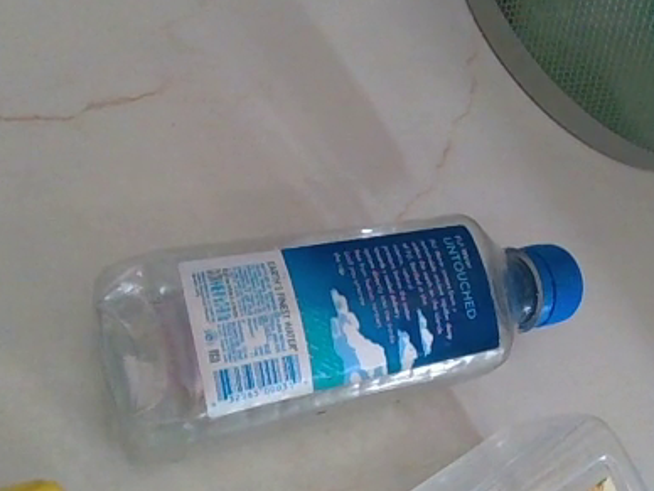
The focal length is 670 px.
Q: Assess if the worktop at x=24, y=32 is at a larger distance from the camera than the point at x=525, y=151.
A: nope
